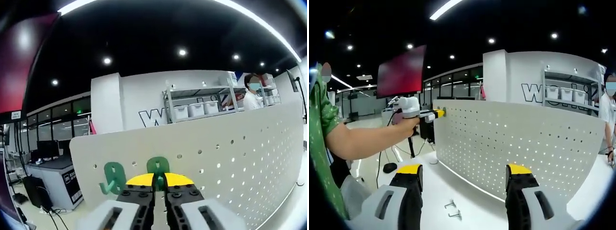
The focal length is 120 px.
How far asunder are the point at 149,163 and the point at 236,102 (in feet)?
8.735

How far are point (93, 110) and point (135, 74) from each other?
136.4 cm

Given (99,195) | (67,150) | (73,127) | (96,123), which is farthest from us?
(73,127)

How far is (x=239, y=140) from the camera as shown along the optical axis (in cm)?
12.7

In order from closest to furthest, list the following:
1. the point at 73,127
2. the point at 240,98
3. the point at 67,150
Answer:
1. the point at 67,150
2. the point at 240,98
3. the point at 73,127

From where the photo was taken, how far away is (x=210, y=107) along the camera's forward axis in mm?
2100

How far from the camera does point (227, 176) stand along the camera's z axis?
0.120 metres

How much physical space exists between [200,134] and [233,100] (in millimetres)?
2604

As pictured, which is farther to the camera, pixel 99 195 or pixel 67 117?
pixel 67 117

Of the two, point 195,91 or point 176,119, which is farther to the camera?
point 195,91

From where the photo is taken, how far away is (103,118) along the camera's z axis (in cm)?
231.8

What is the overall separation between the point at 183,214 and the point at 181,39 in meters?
2.859

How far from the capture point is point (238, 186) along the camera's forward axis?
0.117 metres

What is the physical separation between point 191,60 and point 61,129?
4.566m

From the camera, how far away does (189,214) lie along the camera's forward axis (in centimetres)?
4.0

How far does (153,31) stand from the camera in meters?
1.959

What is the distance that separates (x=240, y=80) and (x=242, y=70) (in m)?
0.642

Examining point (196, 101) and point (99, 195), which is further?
point (196, 101)

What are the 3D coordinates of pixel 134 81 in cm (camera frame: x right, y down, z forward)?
(-47.2, -82.5, 278.1)

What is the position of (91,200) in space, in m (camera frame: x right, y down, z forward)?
(-0.087, 0.116, 0.110)

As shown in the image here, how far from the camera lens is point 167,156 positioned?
12.3 cm

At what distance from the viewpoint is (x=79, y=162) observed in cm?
11.8

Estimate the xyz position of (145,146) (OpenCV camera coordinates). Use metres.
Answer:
(-0.009, 0.035, 0.124)
